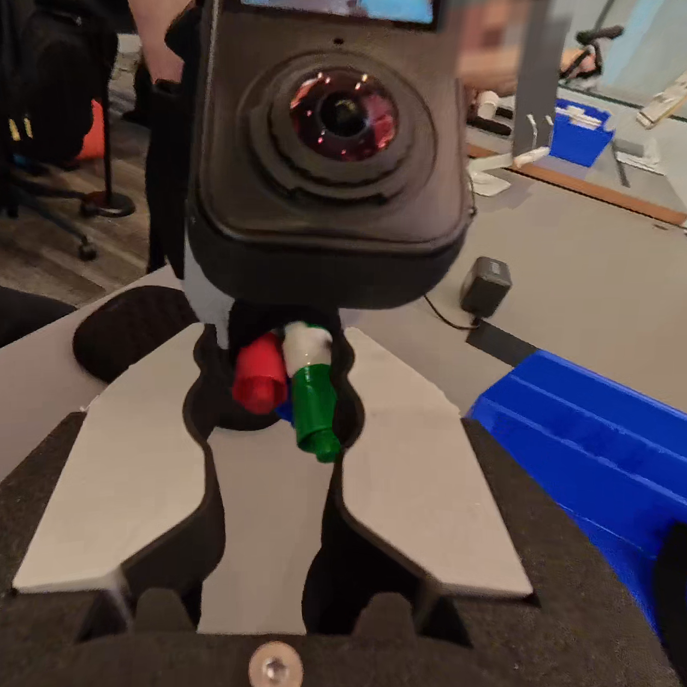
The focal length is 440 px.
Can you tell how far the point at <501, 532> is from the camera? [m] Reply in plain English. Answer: Seen from the camera, the point at <501, 532> lies at a depth of 0.073 m.
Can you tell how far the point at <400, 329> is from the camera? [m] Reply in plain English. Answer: Seen from the camera, the point at <400, 329> lies at a depth of 0.574 m.
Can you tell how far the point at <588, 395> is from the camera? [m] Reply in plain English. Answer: Seen from the camera, the point at <588, 395> lies at a depth of 0.321 m.
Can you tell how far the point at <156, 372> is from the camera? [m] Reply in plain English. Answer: Seen from the camera, the point at <156, 372> lies at a depth of 0.096 m.
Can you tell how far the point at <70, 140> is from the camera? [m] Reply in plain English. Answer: Seen from the camera, the point at <70, 140> lies at a depth of 1.300 m.
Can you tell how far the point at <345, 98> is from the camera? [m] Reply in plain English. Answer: Seen from the camera, the point at <345, 98> lies at a depth of 0.069 m.
